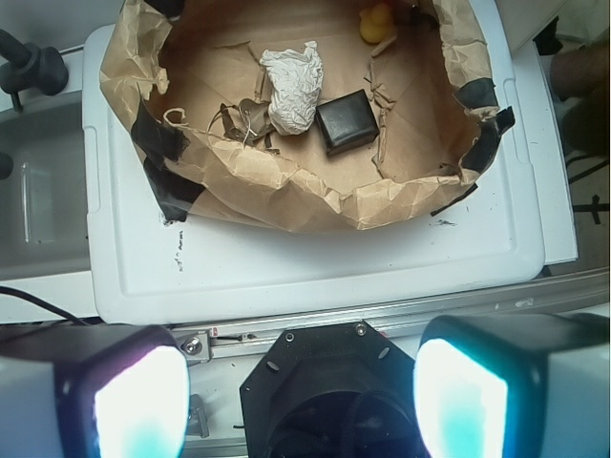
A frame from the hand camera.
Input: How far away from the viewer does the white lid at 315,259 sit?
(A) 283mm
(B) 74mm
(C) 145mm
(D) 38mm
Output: A
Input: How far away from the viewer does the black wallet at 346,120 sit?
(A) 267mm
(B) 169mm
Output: A
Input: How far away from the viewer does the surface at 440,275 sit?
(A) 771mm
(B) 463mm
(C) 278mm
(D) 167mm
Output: C
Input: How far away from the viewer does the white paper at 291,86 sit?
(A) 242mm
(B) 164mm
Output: A
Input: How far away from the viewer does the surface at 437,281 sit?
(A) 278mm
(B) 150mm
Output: A
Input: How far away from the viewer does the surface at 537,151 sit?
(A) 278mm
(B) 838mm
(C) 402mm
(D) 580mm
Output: A
